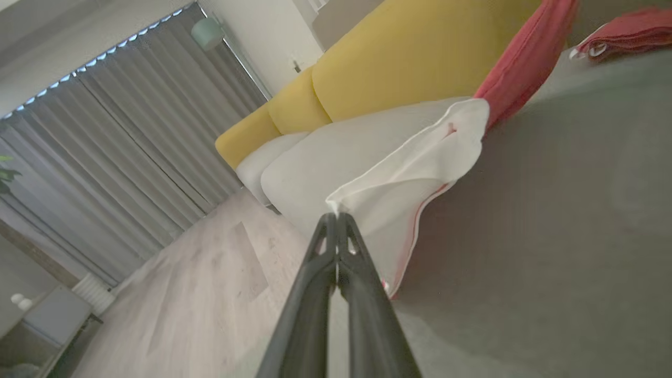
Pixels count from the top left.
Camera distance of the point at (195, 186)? About 320.3 centimeters from the camera.
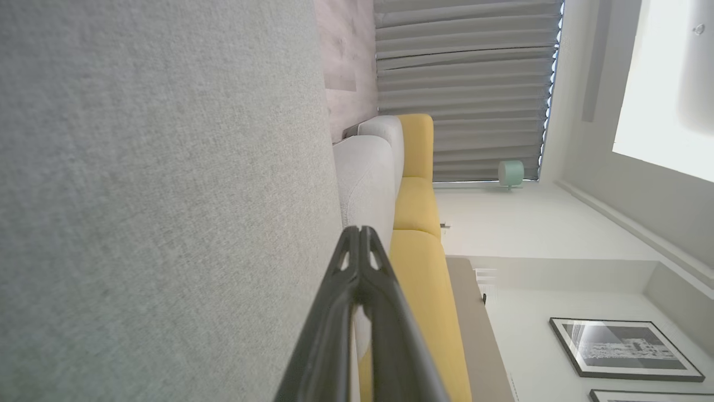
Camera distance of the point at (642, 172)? About 214.7 centimeters from the camera.
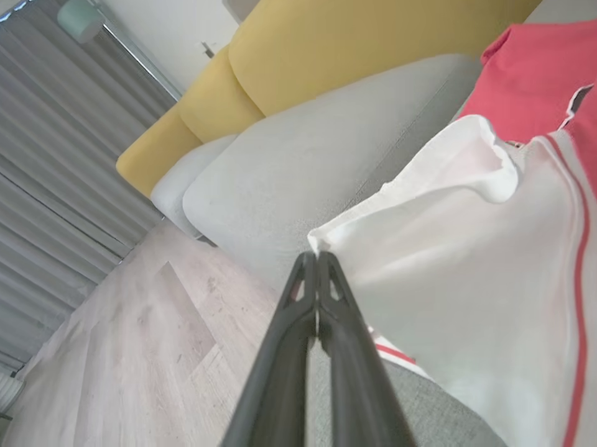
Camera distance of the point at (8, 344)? About 273.5 centimeters from the camera.
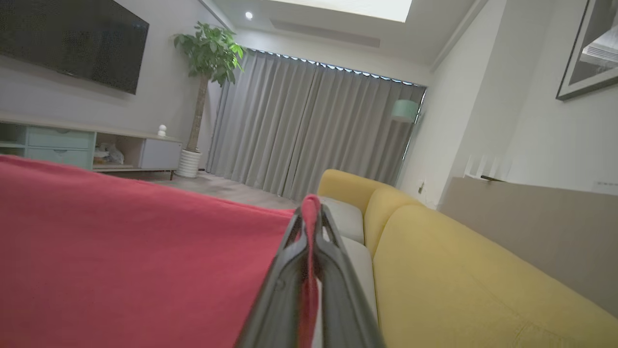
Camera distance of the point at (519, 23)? About 130.2 centimeters from the camera.
